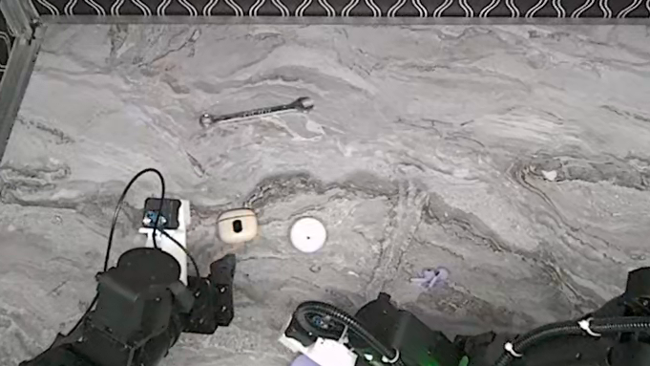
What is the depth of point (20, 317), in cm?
90.7
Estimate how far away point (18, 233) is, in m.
0.982
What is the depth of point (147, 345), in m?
0.651
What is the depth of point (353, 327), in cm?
64.3
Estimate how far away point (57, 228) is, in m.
0.986
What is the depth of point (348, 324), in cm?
64.0
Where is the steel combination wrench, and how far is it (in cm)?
(298, 100), 111.8 cm
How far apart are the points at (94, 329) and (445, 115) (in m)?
0.653
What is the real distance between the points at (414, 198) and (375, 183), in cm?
6.0
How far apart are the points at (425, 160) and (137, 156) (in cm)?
42.8
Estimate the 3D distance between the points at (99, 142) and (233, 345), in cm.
37.9
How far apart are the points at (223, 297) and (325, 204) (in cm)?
28.5
